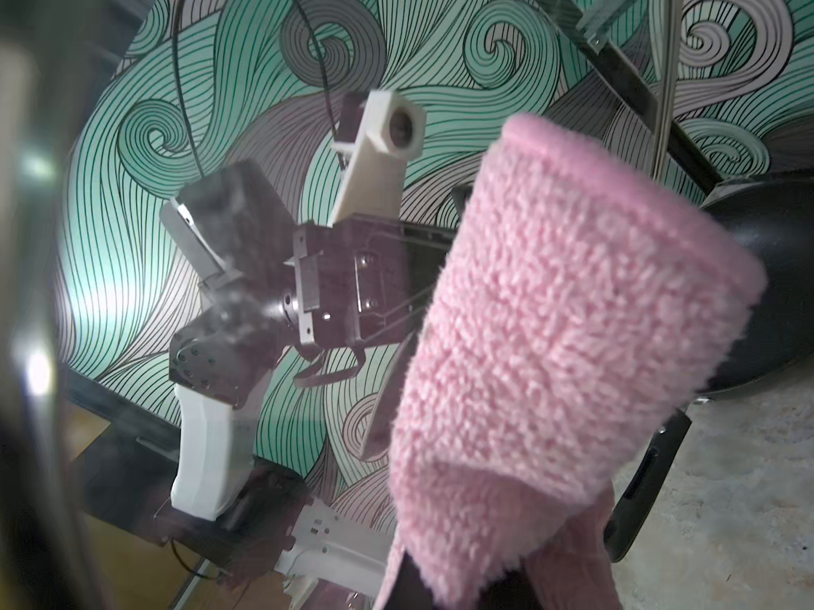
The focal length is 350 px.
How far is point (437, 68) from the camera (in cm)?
62.5
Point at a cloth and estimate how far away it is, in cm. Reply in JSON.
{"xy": [567, 324], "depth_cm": 5.2}
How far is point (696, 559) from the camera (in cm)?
37.1
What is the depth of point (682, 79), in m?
0.59
